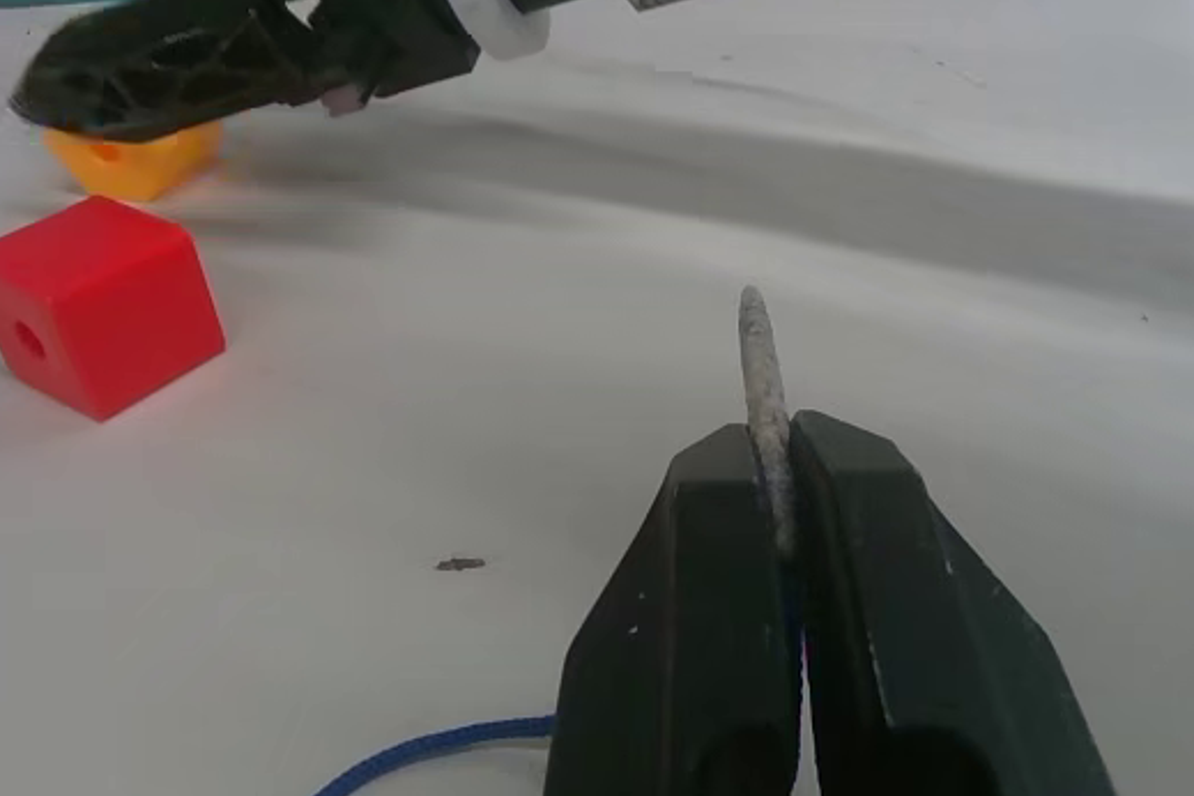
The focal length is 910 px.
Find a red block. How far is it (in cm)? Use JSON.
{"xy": [90, 297], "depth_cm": 16.2}
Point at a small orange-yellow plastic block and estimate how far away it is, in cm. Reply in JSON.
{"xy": [132, 171], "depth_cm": 23.1}
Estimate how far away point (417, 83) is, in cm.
21.6
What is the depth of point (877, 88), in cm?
33.3
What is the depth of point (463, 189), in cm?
25.2
